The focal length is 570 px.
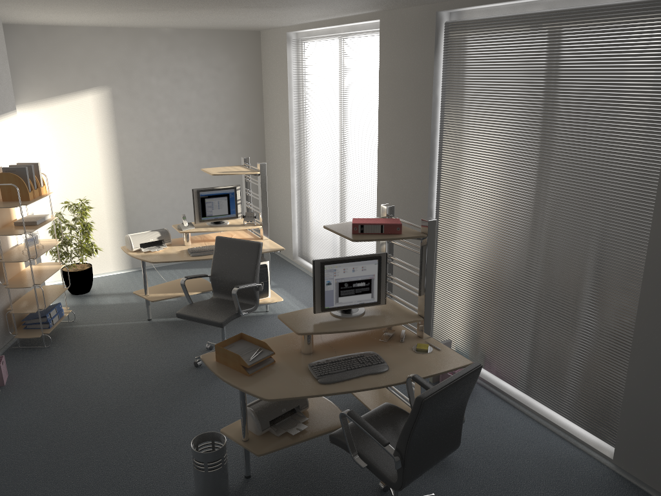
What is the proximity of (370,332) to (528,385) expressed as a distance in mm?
1367

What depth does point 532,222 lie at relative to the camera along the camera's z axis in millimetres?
4108

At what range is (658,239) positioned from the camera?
3.24m

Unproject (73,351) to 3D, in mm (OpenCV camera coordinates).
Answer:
(-2401, 963, 5357)

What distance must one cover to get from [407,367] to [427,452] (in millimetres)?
695

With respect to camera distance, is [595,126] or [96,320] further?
[96,320]

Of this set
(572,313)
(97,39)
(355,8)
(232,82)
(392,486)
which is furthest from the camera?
(232,82)

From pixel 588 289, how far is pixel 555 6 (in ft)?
6.12

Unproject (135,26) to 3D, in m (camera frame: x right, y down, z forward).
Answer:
(-2.26, -2.57, 6.66)

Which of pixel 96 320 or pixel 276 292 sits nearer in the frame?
pixel 96 320

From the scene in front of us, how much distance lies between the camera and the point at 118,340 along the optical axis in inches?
219

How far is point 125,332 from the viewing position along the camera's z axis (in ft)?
18.8

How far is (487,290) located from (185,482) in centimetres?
266

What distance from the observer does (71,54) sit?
6.54m

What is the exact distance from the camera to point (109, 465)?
379cm

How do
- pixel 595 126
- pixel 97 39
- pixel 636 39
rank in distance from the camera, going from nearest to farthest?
pixel 636 39 < pixel 595 126 < pixel 97 39

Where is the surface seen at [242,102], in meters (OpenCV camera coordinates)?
(-1.18, -1.95, 7.66)

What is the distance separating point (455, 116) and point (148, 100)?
4136 millimetres

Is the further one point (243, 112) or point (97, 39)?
point (243, 112)

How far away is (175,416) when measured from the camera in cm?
432

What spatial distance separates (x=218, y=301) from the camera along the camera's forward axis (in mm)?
5195

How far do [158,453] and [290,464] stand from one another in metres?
0.92

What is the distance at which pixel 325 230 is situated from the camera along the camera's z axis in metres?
6.90
